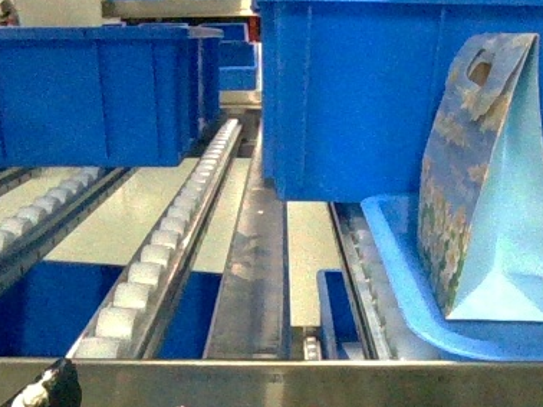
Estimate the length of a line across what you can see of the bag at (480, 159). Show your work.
True span ~ 17.8 cm
Endpoints: (477, 36), (484, 320)
Apparent span = sqrt((484 - 477)**2 + (320 - 36)**2) = 284 px
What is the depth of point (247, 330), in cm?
30.7
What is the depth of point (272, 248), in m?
0.398
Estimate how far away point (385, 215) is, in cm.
47.0
